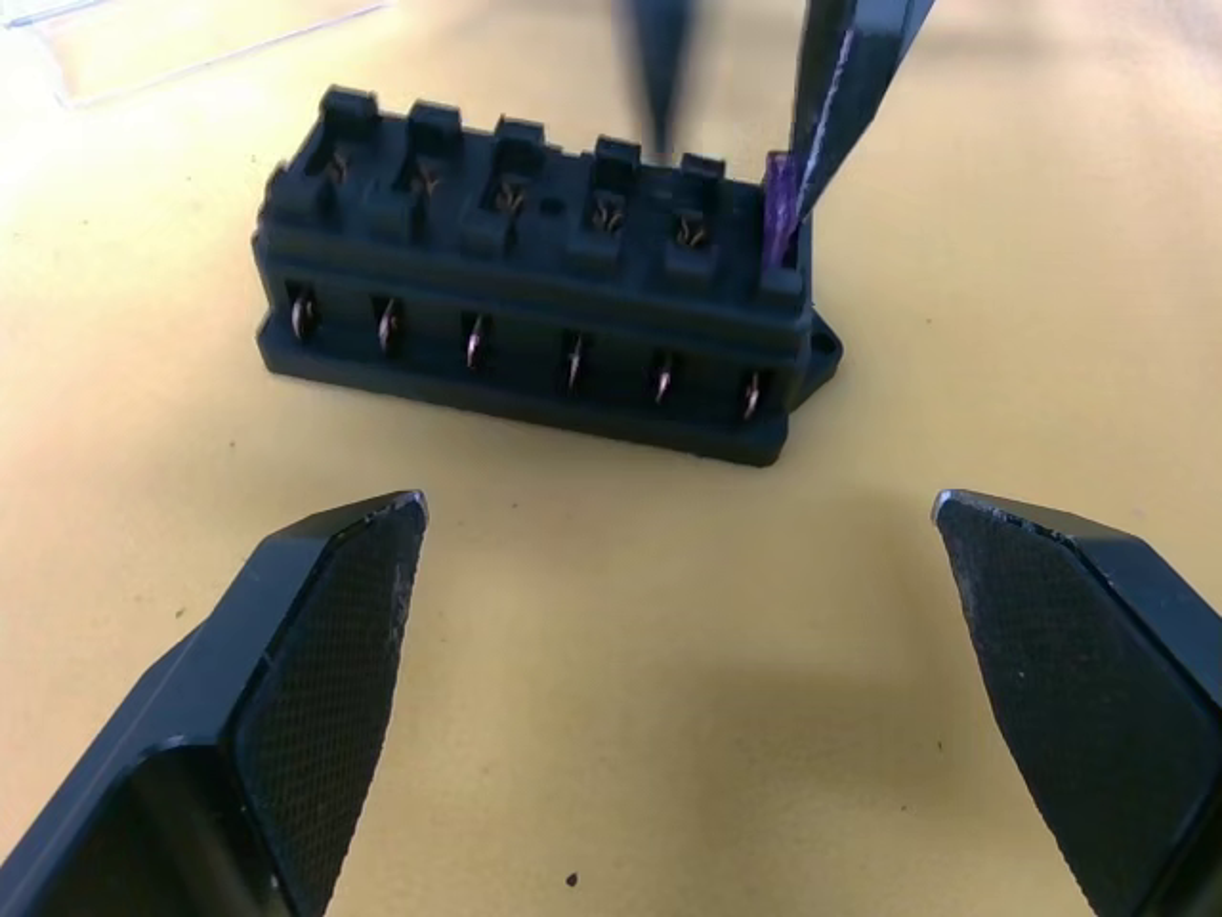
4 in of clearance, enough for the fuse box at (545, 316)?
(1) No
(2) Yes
(2)

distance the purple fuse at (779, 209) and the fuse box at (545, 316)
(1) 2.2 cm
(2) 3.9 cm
(2)

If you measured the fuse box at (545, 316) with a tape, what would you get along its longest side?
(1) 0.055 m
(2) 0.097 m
(2)

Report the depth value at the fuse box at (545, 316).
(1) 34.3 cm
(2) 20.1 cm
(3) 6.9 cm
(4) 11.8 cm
(4)

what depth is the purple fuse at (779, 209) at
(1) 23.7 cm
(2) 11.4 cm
(2)

